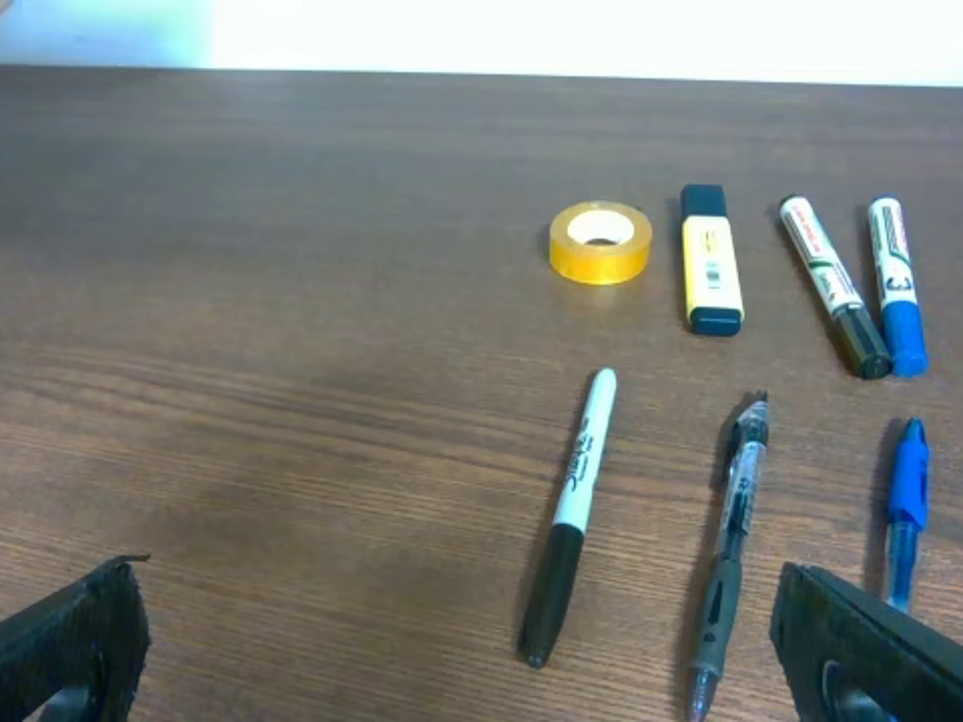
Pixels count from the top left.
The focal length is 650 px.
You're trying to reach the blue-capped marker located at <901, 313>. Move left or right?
right
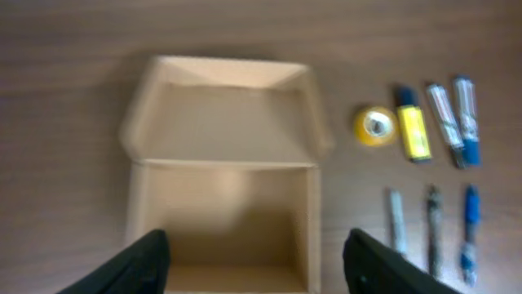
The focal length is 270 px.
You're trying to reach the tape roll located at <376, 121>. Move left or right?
right
